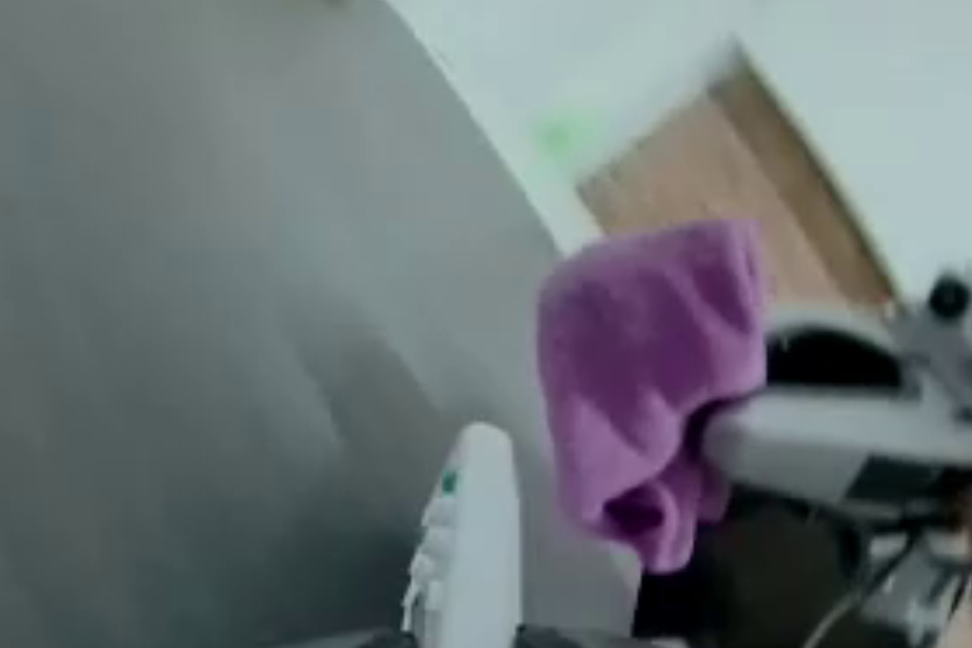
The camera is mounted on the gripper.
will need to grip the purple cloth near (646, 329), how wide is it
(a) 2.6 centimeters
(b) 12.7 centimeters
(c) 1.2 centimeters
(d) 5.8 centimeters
d
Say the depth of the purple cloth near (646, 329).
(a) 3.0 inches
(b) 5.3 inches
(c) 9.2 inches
b
